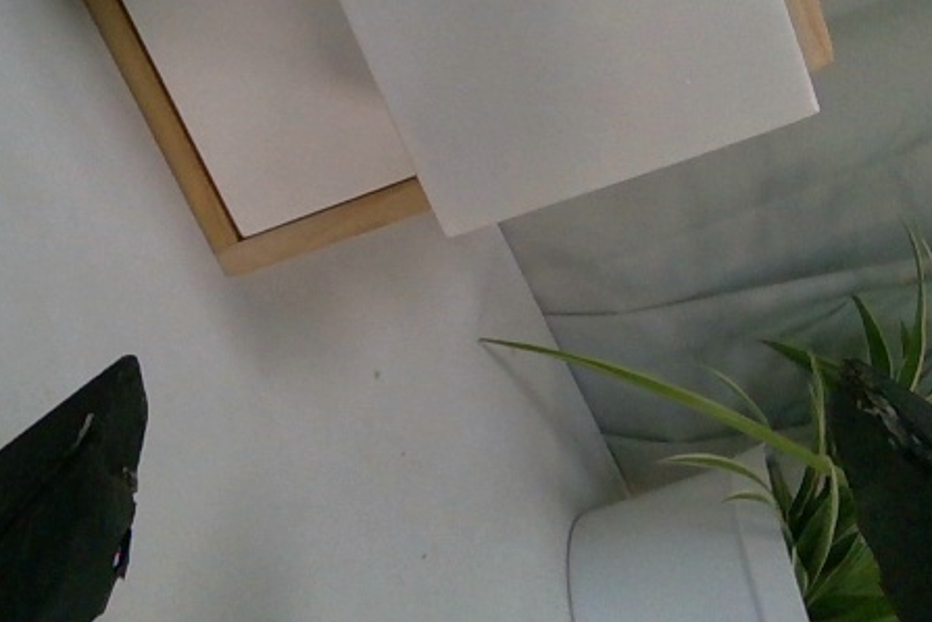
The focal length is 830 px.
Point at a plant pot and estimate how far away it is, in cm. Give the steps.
Pixel: (680, 575)
Edge pixels: (570, 578), (793, 578)
Size in the image = 793 − 570 = 223 px
Real size ≈ 13.1 cm
Depth = focal length × real size ÷ size in the image = 830 × 13.1 ÷ 223 = 48.8 cm
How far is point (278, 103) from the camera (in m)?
0.27
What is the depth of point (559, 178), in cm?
16.9
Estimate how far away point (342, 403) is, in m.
0.35
